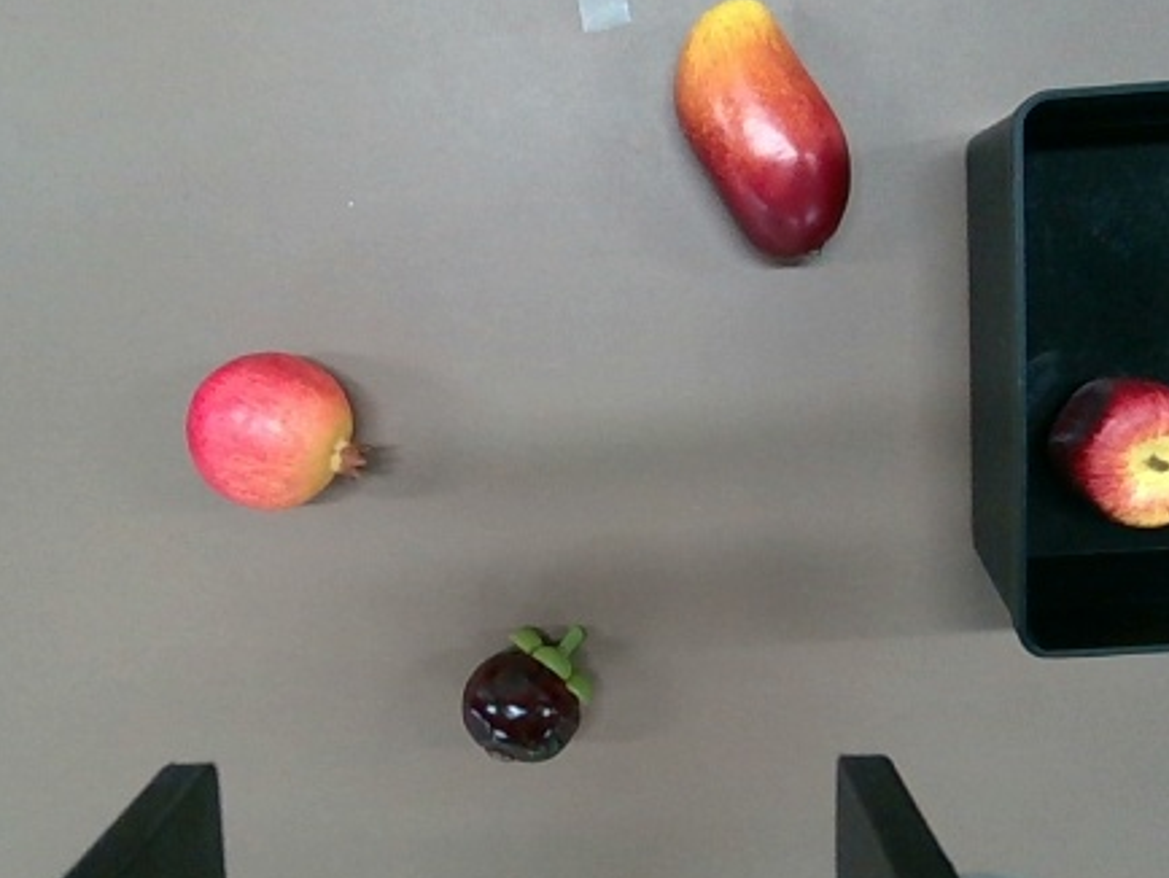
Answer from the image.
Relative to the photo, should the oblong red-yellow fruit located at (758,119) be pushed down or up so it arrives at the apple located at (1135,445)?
down

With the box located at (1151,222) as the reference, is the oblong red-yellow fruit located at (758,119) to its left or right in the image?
left

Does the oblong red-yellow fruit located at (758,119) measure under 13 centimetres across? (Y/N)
Y

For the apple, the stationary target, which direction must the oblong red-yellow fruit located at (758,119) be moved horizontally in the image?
right

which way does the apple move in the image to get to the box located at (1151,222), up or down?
up

